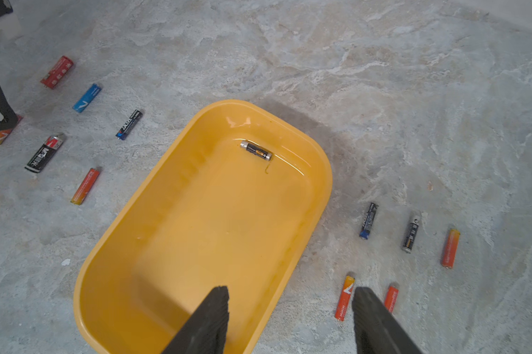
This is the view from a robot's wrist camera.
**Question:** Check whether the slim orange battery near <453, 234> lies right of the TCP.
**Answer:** Yep

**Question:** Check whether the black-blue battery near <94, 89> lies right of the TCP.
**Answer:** Nope

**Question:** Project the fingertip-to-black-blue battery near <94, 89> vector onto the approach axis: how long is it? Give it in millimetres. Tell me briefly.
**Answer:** Something like 285 millimetres.

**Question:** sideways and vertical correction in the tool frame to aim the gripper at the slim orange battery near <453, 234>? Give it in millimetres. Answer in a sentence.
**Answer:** Move the gripper 194 millimetres to the right and 113 millimetres down.

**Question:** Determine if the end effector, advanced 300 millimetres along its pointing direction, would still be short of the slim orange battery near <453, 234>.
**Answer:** Nope

